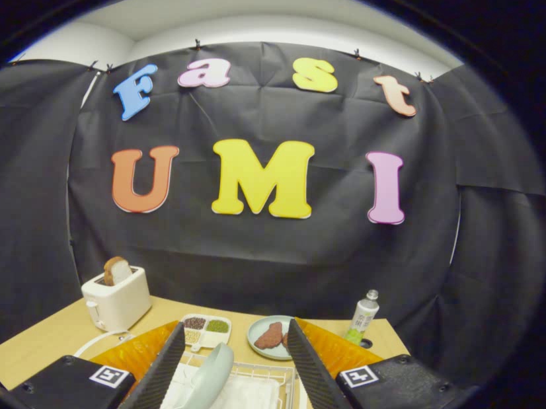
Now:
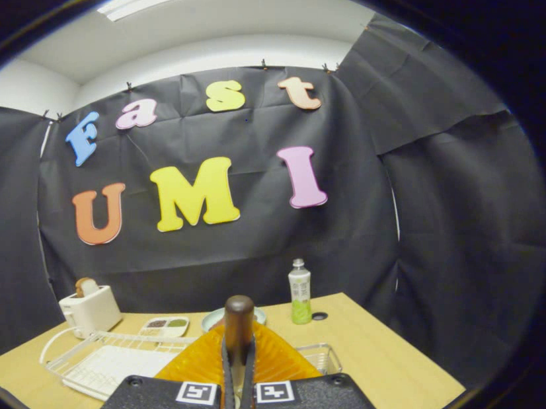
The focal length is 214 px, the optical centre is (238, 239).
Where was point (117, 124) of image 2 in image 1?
[180, 80]
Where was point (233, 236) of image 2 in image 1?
[296, 236]
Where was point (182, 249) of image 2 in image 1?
[236, 237]
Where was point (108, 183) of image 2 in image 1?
[159, 144]
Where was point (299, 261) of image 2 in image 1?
[373, 293]
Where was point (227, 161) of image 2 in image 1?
[310, 149]
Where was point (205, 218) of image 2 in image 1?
[271, 208]
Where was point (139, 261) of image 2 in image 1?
[182, 242]
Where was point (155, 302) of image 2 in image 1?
[190, 290]
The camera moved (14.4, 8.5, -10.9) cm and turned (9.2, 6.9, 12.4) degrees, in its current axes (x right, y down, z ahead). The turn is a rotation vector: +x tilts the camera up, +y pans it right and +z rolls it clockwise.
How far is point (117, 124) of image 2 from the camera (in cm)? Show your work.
Same point in image 1: (180, 80)
Lens distortion: too large to triangulate
Depth by eye ≈ 79.1 cm
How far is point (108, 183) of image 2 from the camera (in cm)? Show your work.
Same point in image 1: (159, 144)
Lens distortion: too large to triangulate
Depth by eye ≈ 82.3 cm
